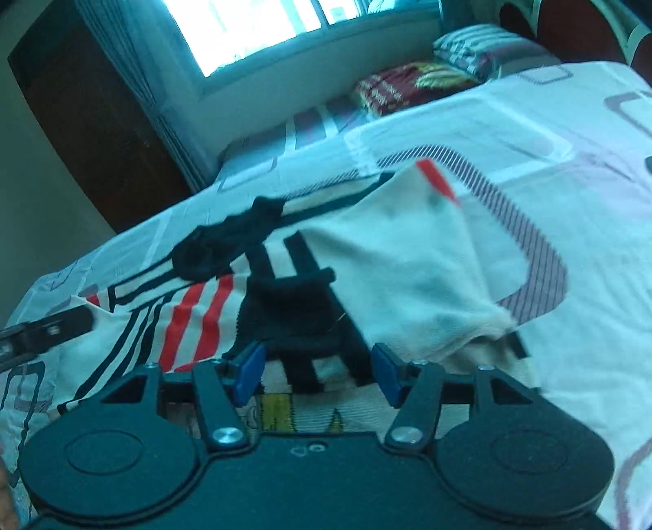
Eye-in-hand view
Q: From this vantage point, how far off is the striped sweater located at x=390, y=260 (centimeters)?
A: I'd say 20.8cm.
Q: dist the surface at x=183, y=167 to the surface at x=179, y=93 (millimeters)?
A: Around 483mm.
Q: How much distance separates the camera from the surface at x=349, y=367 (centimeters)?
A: That's 17.0cm.
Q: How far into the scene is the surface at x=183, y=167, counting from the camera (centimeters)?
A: 167.6cm, roughly.
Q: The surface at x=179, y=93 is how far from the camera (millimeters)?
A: It's 1456mm away.
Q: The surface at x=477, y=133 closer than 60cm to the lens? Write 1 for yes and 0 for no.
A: 1
